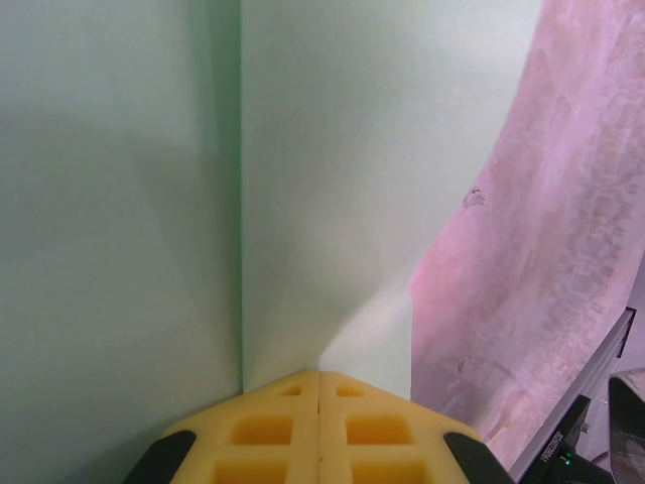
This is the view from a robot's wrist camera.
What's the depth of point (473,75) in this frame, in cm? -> 10.4
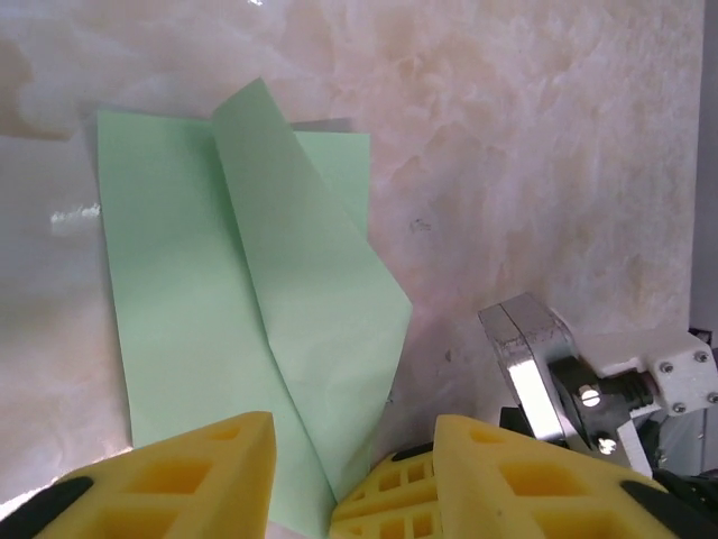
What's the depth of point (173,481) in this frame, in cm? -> 7.2
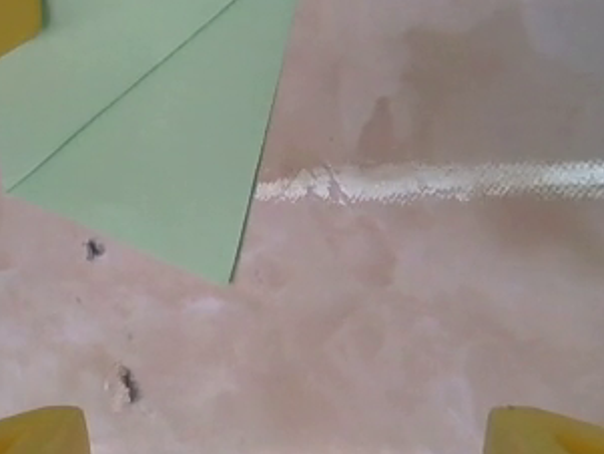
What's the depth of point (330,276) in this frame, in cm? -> 20.0
